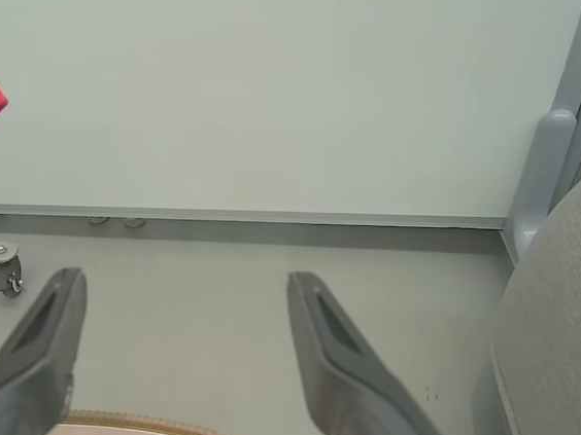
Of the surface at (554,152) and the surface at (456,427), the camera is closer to the surface at (456,427).
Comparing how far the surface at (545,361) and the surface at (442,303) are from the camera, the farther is the surface at (442,303).
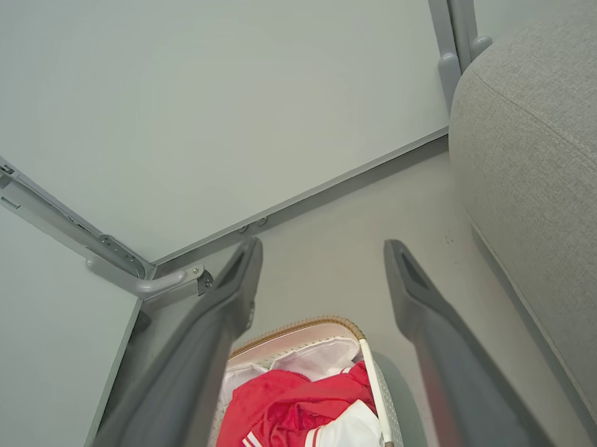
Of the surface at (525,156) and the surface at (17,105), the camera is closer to the surface at (525,156).
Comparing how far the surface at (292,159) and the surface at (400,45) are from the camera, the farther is the surface at (292,159).
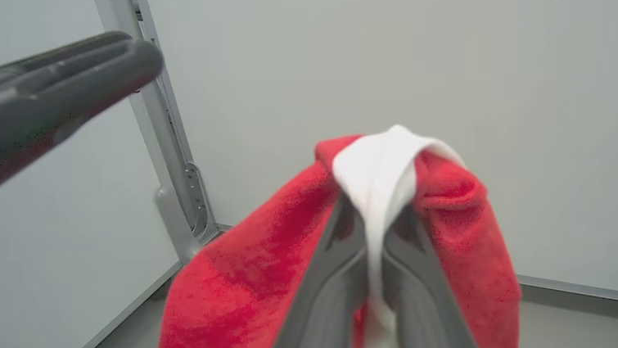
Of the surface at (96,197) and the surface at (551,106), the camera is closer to the surface at (551,106).
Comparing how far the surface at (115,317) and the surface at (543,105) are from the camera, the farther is the surface at (115,317).
